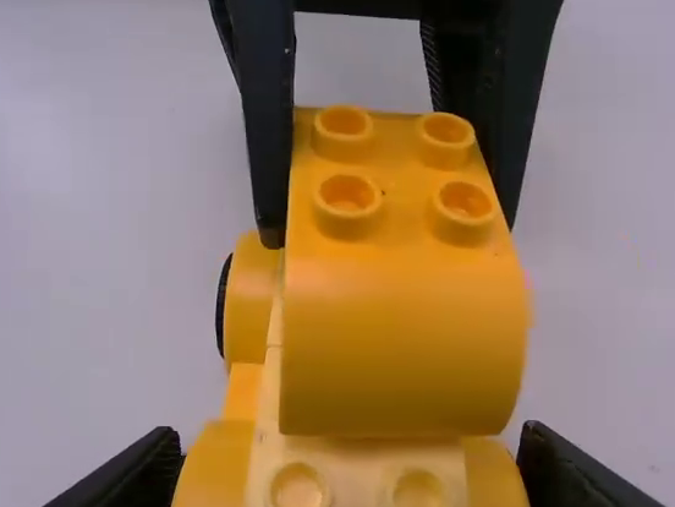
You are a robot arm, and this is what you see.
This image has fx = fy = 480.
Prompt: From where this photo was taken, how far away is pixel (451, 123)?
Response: roughly 82 millimeters

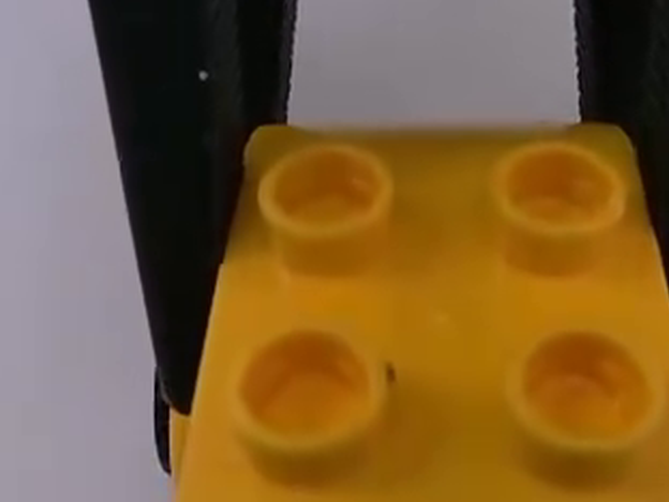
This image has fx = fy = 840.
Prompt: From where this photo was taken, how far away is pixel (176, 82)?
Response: roughly 65 millimeters

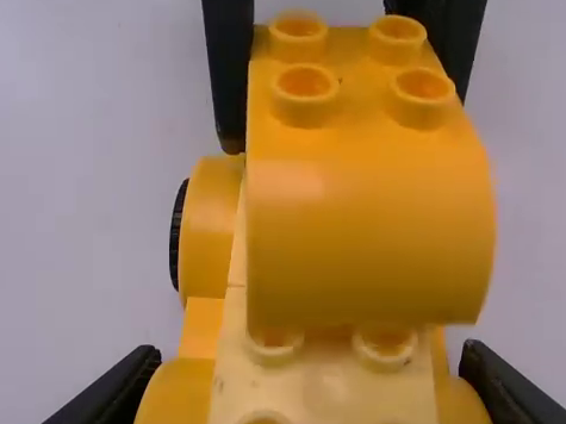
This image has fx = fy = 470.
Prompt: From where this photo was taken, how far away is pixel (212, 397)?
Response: roughly 63 millimeters

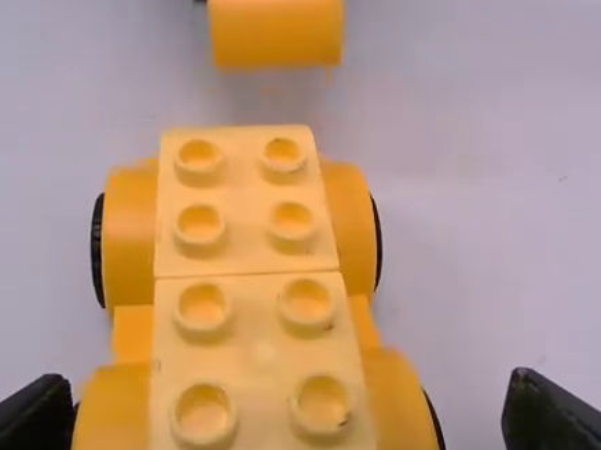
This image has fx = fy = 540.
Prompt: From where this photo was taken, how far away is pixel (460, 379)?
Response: roughly 128 millimeters

